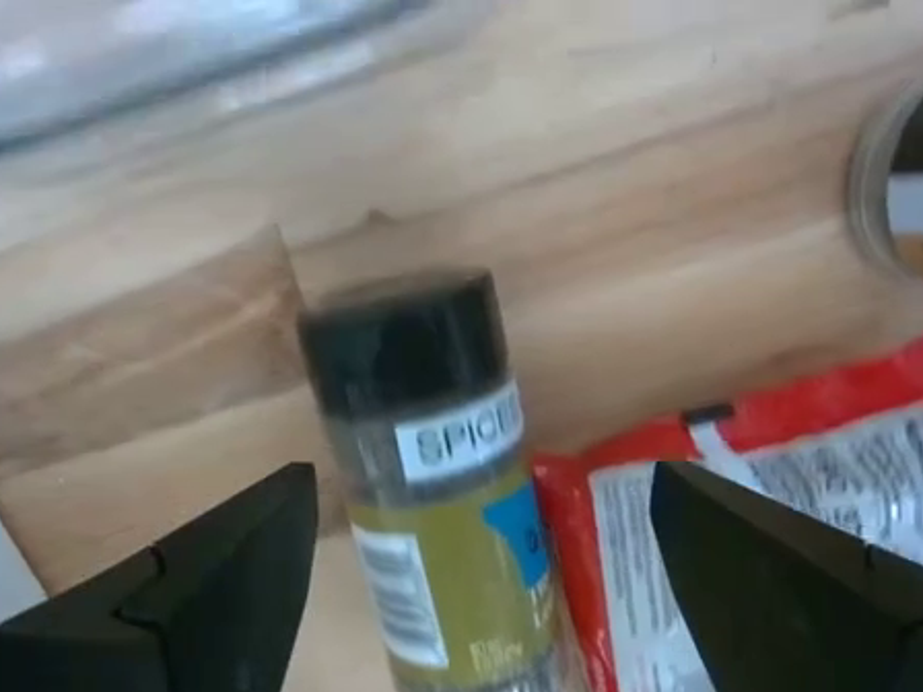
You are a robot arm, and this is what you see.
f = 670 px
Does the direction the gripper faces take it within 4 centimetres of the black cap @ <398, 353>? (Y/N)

Y

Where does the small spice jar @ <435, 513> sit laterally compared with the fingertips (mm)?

Maybe 10 millimetres to the left.

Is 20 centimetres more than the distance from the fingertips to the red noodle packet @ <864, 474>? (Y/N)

Y

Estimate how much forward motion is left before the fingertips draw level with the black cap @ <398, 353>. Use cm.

Roughly 2.9 centimetres ahead of the tips.

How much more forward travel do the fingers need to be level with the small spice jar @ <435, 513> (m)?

Approximately 0.024 metres.

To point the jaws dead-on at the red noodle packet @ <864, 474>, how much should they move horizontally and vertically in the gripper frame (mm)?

Move 94 millimetres to the right and 22 millimetres down.

